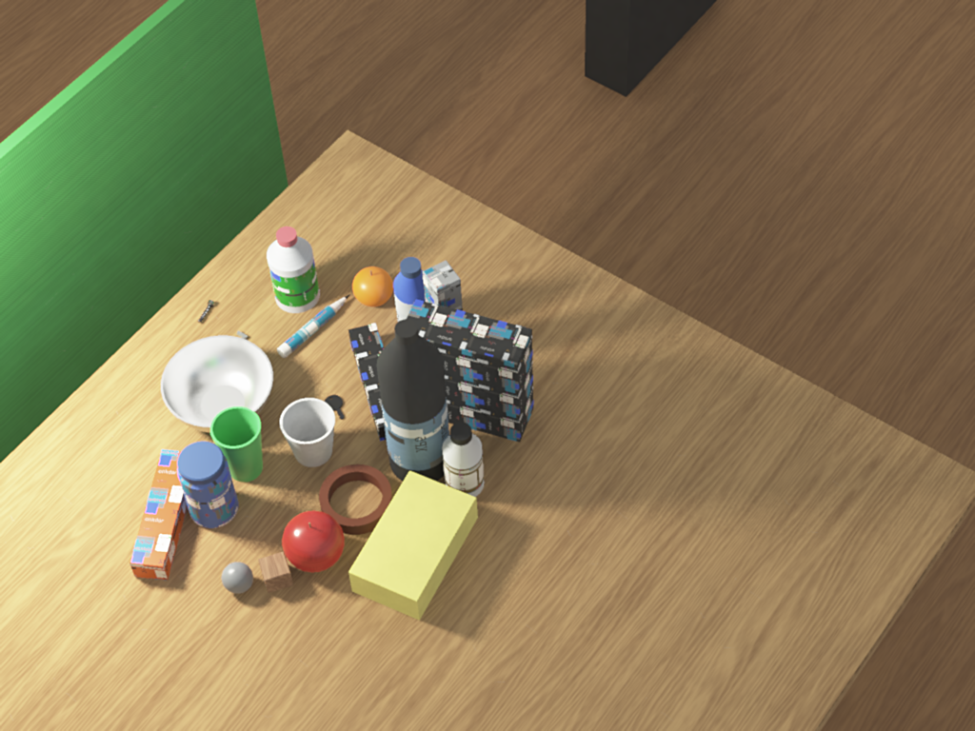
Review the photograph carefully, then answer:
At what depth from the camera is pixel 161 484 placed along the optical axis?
257.8 centimetres

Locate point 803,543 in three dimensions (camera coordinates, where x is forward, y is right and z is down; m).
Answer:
(2.536, 0.432, 0.243)

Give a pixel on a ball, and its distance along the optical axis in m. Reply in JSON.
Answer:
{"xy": [237, 578], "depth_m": 2.486}

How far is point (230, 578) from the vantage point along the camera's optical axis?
248.7 cm

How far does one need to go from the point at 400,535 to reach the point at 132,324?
0.816m

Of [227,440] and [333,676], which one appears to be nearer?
[333,676]

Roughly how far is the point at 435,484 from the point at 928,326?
1334 mm

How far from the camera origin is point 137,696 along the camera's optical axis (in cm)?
243.3

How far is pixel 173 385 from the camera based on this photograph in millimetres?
2680

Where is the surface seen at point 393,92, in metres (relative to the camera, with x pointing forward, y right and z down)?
(3.896, -0.197, -0.573)

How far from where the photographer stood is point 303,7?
4.055 meters

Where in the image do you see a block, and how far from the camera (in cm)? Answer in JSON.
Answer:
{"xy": [275, 572], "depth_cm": 249.4}

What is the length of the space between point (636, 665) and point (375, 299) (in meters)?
0.693

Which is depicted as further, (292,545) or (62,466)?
(62,466)

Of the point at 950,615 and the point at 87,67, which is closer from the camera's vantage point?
the point at 950,615

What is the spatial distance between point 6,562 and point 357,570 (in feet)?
1.634

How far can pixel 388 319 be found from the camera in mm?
2782

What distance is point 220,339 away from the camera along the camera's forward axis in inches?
106.24

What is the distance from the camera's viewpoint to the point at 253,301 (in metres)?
2.810
